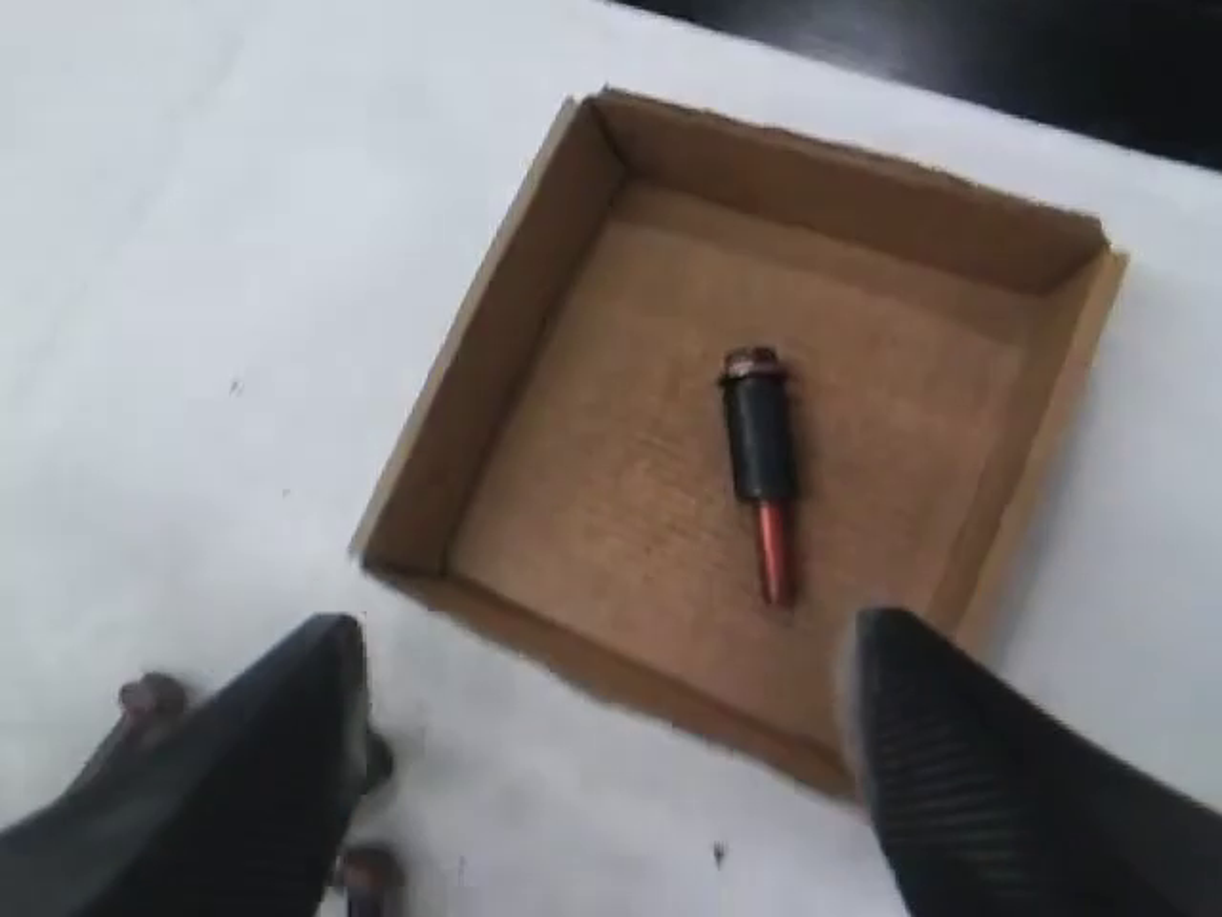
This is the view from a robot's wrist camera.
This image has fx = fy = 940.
**The cardboard box — how wide is it in reality, in inches? Return JSON.**
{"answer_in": 6.2}

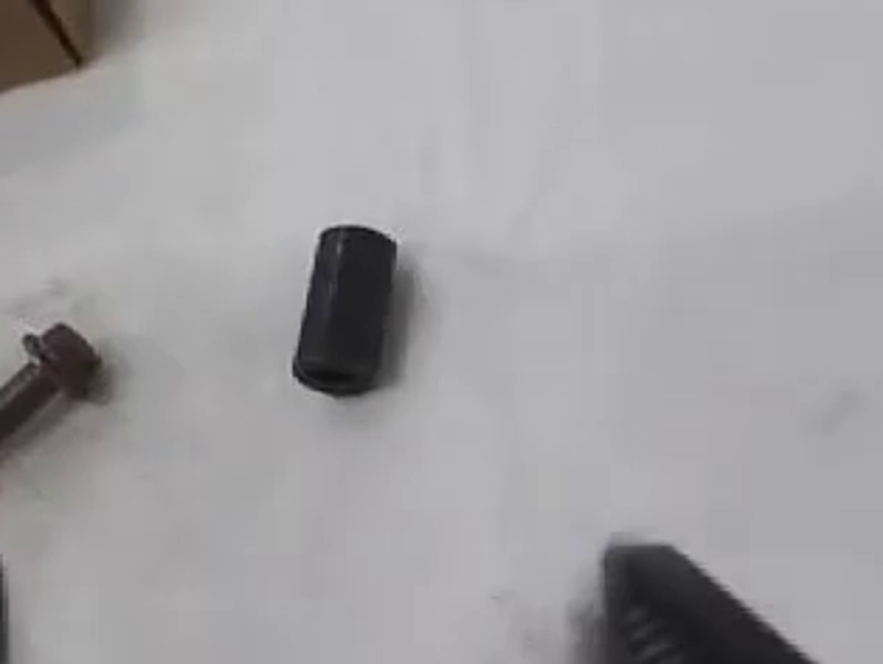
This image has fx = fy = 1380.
**The lone sleeve — how wide is it in reality, in inches? Return JSON.**
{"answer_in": 0.8}

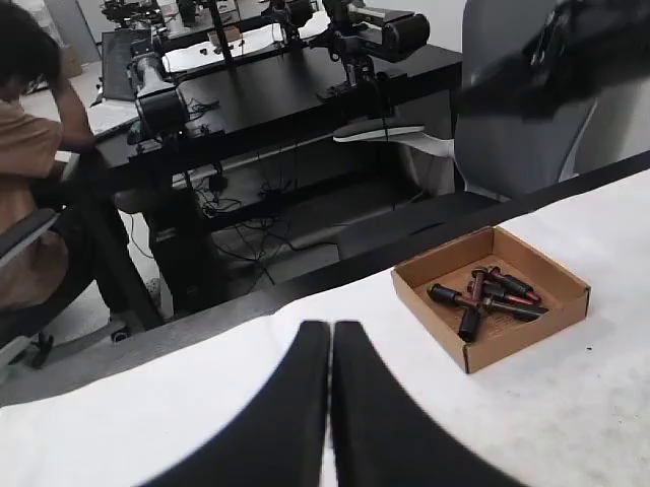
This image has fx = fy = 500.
**The box — how wide is it in reality, in inches? Return JSON.**
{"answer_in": 6.3}

